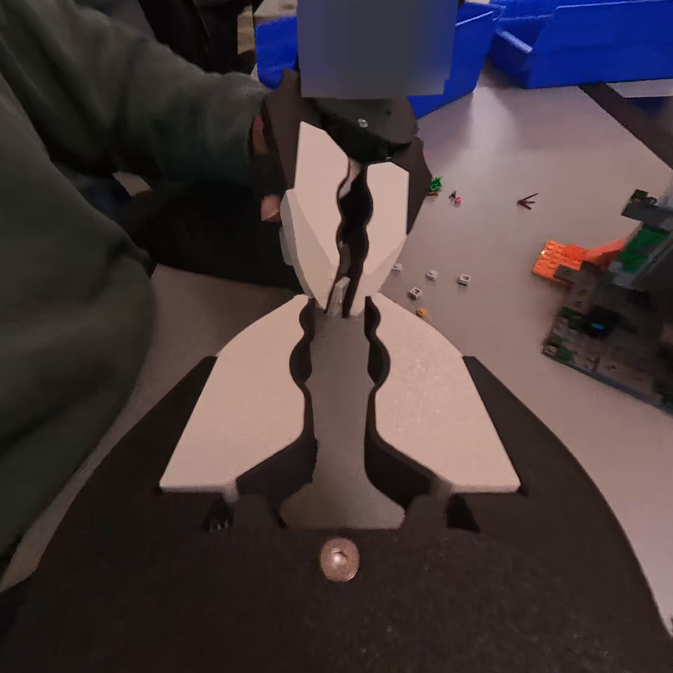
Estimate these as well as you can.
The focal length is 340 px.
Is point 571,315 nearer to the point the photo was taken from than point 75,538?
[A] No [B] Yes
Answer: A
Is point 113,481 nearer to the point the photo was taken from than point 263,62?
[A] Yes [B] No
Answer: A
Is point 438,429 nearer to the point the photo was taken from than point 24,202?
[A] Yes [B] No
Answer: A
Could you work out the distance between point 113,481 and point 406,418?
[A] 3.8 inches [B] 2.3 inches [C] 6.2 inches [D] 1.4 inches
Answer: B
How far into the scene is point 406,418, counting from the camera?
[A] 2.1 inches [B] 3.0 inches
Answer: B
